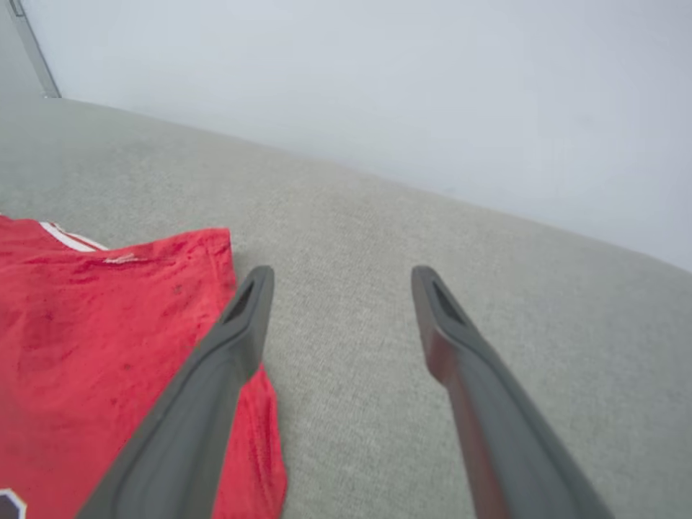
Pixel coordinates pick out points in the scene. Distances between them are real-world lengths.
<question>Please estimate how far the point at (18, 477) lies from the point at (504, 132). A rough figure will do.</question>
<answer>The distance is about 62 centimetres.</answer>
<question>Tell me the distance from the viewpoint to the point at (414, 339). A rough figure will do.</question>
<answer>That's 26 centimetres.</answer>
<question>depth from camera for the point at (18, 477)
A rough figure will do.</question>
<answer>Looks like 17 centimetres.</answer>
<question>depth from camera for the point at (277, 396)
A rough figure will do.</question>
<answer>Approximately 22 centimetres.</answer>
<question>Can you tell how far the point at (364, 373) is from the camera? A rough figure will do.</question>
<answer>About 24 centimetres from the camera.</answer>
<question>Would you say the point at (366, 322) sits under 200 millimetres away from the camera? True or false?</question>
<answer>false</answer>
